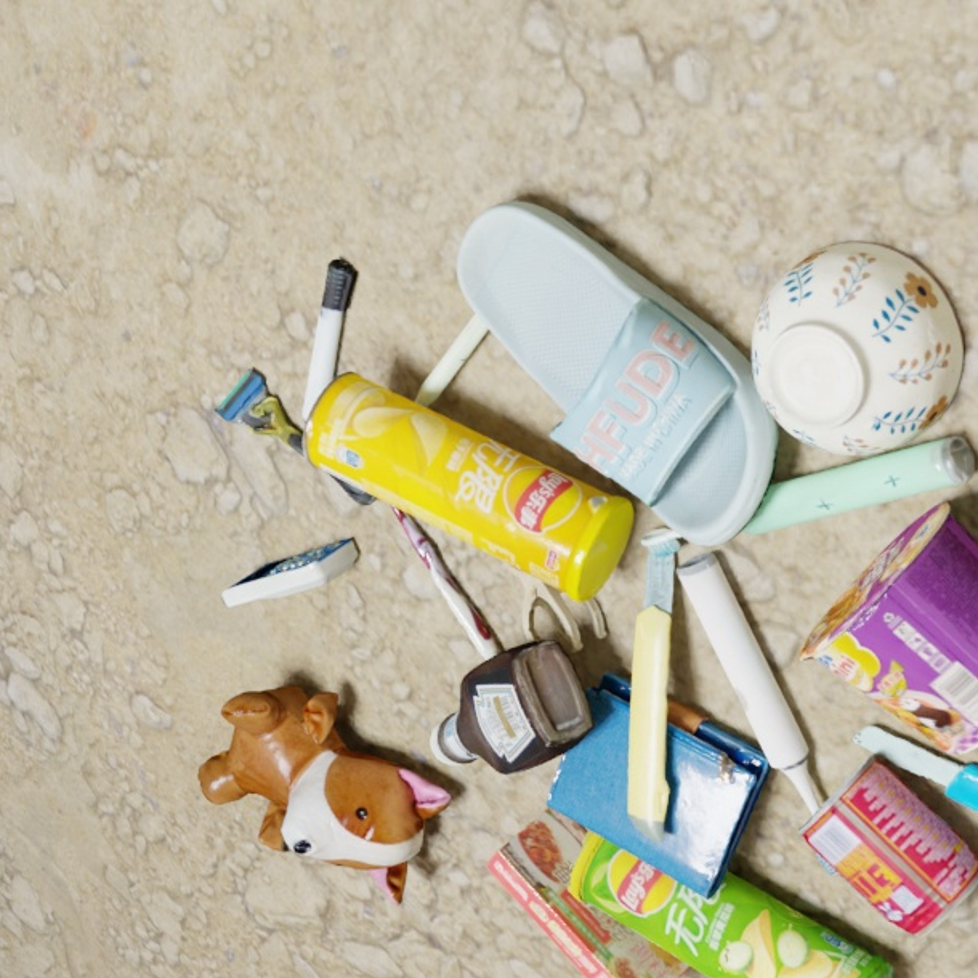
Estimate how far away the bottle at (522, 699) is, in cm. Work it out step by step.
Opposite edges: (432, 749), (580, 680)
Actual size across the view ≈ 11.3 cm
Size in pixels = √((580 - 432)² + (749 - 680)²) = 163 px
Focal length ≈ 1470 px
Depth = focal length · actual size / size in pixels = 1470 · 11.3 / 163 = 101.9 cm
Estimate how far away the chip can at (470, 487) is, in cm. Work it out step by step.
Opposite edges: (309, 416), (622, 558)
Actual size across the view ≈ 22.1 cm
Size in pixels = √((622 - 309)² + (558 - 416)²) = 344 px
Depth = focal length · actual size / size in pixels = 1470 · 22.1 / 344 = 94.4 cm
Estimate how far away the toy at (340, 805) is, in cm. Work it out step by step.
Opposite edges: (223, 703), (443, 810)
Actual size across the view ≈ 19.4 cm
Size in pixels = √((443 - 223)² + (810 - 703)²) = 245 px
Depth = focal length · actual size / size in pixels = 1470 · 19.4 / 245 = 116.4 cm
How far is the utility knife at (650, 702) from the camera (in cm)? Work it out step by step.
Opposite edges: (658, 529), (645, 832)
Actual size across the view ≈ 19.3 cm
Size in pixels = √((658 - 645)² + (832 - 529)²) = 303 px
Depth = focal length · actual size / size in pixels = 1470 · 19.3 / 303 = 93.6 cm
